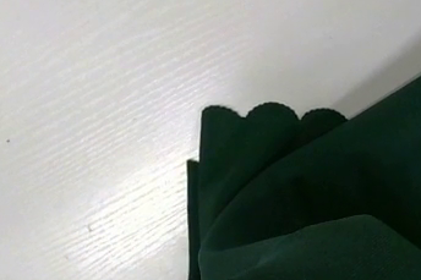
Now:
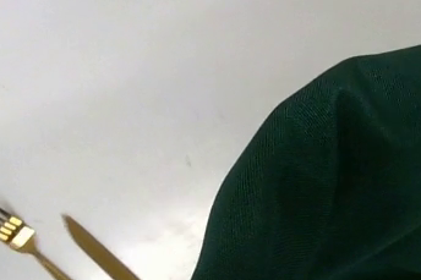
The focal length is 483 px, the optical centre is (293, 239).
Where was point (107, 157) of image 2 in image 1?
[157, 242]
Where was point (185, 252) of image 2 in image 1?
out of view
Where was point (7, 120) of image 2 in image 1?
[20, 191]
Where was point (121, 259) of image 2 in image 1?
out of view
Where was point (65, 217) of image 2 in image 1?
out of view
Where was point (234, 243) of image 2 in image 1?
moved
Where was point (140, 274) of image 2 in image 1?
out of view
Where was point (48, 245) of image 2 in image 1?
out of view
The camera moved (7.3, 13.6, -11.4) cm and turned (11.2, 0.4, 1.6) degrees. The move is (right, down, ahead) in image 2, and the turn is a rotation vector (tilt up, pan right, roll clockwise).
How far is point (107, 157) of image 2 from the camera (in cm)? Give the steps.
Match in image 1: (157, 242)
Lens distortion: small
Without the rotation = (157, 242) rotated by (-11.2, -0.4, -1.6) degrees = (152, 342)
Parallax in y = 342 - 157 = 185 px
Pixels from centre = 342 - 239 = 103 px
Depth = (focal length * move down - pixels from centre * move ahead) / parallax = (483 * 13.6 - 103 * (-11.4)) / 185 = (6568.8 - (-1174.2)) / 185 = 7743 / 185 = 41.9 cm
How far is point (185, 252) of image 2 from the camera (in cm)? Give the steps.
Match in image 1: out of view, so can't triangulate
Depth by eye ~ 42.2 cm
